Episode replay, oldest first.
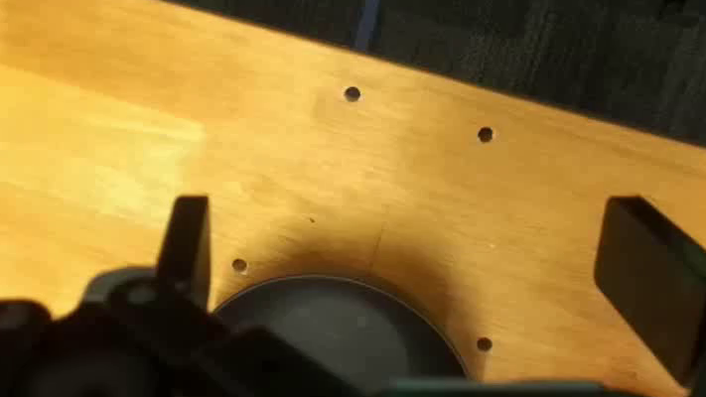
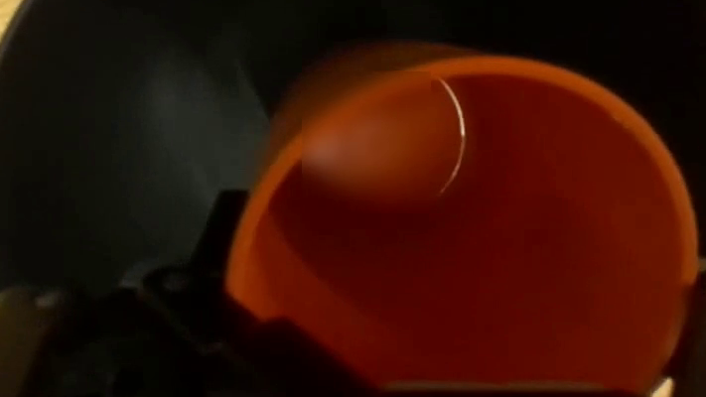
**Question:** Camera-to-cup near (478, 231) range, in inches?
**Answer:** 7.9

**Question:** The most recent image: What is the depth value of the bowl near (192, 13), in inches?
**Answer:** 7.7

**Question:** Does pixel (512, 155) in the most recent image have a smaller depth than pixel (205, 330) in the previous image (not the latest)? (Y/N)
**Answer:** N

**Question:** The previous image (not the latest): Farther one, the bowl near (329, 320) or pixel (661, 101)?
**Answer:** pixel (661, 101)

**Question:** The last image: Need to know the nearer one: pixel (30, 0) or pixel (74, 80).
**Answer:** pixel (30, 0)

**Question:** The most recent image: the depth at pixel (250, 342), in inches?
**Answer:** 3.8

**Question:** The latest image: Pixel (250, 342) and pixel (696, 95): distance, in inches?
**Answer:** 4.8

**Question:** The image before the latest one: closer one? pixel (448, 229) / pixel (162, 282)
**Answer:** pixel (162, 282)

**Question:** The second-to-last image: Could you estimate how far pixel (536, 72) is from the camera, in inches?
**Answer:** 47.9

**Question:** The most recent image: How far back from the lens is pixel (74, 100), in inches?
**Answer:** 7.2

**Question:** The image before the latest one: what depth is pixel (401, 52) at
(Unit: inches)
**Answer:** 48.2

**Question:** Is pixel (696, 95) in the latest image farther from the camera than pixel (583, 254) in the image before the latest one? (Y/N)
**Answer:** N

